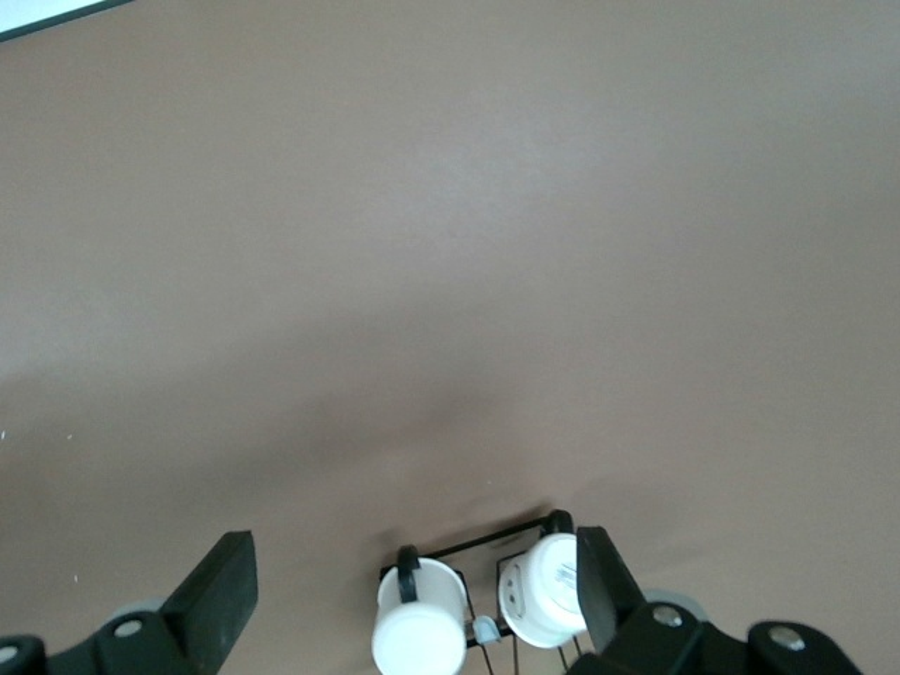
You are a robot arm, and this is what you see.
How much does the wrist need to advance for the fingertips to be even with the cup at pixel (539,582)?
333 mm.
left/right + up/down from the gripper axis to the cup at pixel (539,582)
96 mm to the right and 214 mm down.
